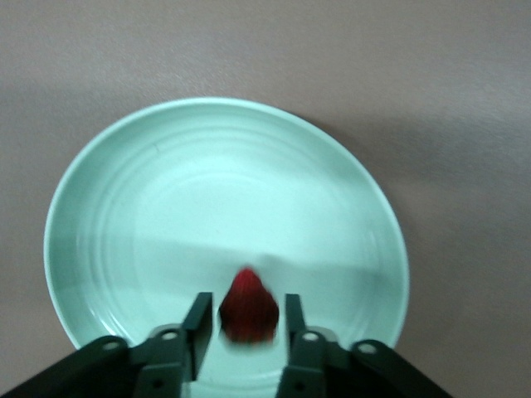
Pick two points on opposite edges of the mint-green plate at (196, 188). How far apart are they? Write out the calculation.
Actual span ≈ 18.5 cm
Edges: (46, 222), (397, 222)
Span in pixels = 397 - 46 = 351 px
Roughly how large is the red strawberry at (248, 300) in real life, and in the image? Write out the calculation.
Actual span ≈ 3.7 cm
Edges: (248, 267), (248, 342)
Span in pixels = 342 - 267 = 75 px
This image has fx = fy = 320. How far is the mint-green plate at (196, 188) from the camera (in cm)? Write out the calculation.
Distance from the camera = focal length × actual span / span in pixels = 320 × 18.5 / 351 = 16.9 cm
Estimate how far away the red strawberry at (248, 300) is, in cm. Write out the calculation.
Distance from the camera = focal length × actual span / span in pixels = 320 × 3.7 / 75 = 15.8 cm
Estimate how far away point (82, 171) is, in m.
0.168
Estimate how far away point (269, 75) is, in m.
0.169
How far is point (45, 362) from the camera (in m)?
0.234
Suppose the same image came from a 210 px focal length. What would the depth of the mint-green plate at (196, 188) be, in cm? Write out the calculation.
Distance from the camera = focal length × actual span / span in pixels = 210 × 18.5 / 351 = 11.1 cm
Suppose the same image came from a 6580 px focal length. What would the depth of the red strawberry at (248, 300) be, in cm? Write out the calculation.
Distance from the camera = focal length × actual span / span in pixels = 6580 × 3.7 / 75 = 324.6 cm
